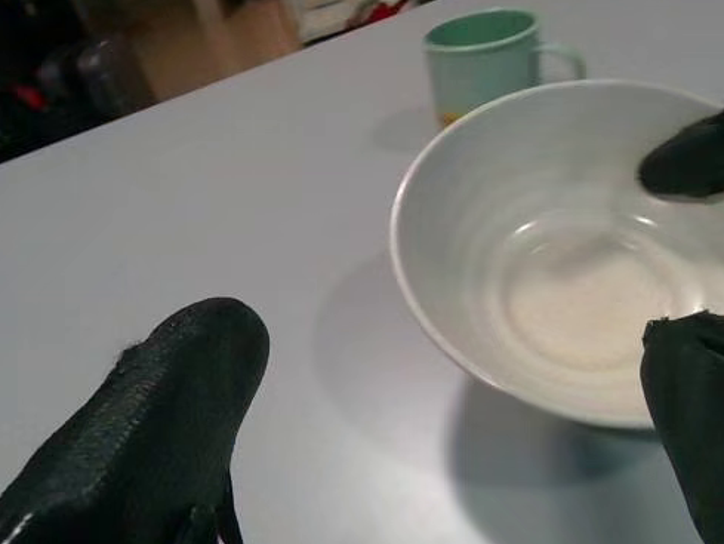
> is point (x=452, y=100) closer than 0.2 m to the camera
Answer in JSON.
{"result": false}
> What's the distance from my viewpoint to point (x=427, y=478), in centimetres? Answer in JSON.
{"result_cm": 23.5}
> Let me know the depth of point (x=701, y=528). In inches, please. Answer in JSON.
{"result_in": 3.2}
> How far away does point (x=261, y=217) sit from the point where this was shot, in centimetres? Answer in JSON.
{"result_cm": 40.9}
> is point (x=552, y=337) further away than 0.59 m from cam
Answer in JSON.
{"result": false}
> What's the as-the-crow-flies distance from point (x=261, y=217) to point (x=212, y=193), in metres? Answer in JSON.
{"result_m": 0.062}
